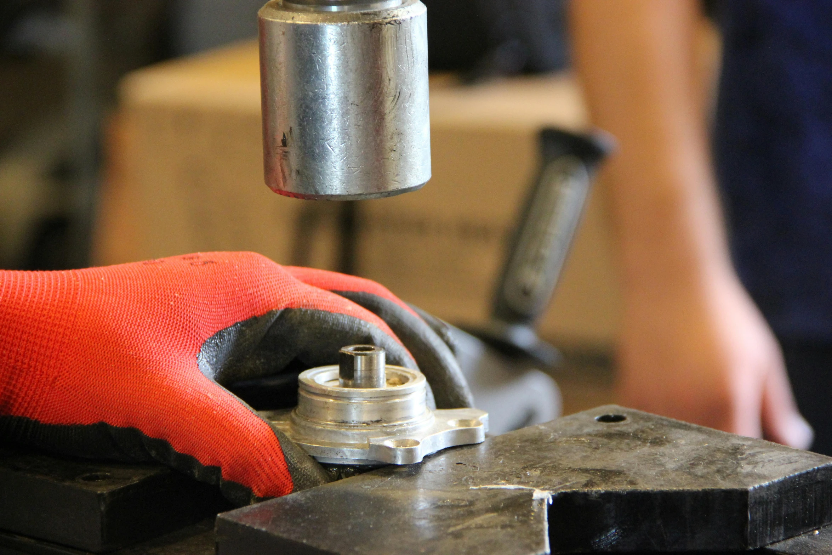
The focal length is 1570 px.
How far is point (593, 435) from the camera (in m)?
0.62
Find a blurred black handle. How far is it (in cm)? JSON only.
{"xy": [547, 224], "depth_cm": 89.5}
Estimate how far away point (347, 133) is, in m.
0.56
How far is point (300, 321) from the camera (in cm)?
63.3
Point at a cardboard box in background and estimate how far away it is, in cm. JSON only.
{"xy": [395, 239], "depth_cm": 130.9}
